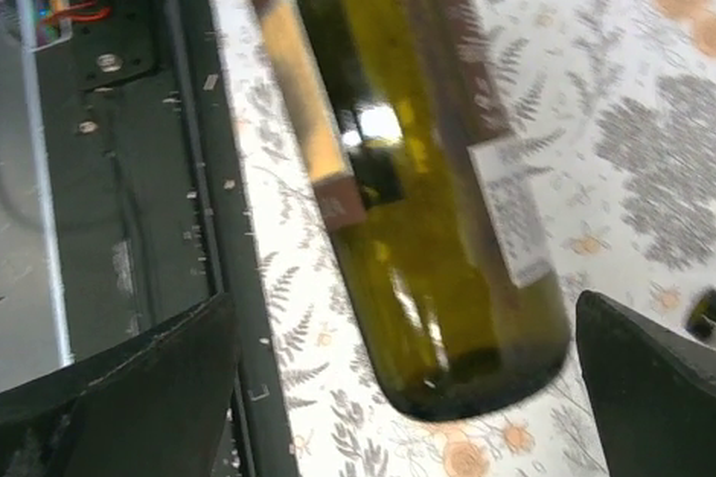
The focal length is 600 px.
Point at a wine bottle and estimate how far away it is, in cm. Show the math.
Position in the image: (377, 49)
Endpoints: (303, 156), (496, 93)
Span in pixels = √((496 − 303)² + (156 − 93)²) = 203 px
Actual span ≈ 6.5 cm
Distance from the camera = focal length × actual span ÷ span in pixels = 600 × 6.5 ÷ 203 = 19.2 cm
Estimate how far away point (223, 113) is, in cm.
46.2
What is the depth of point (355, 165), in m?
0.186
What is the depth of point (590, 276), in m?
0.398
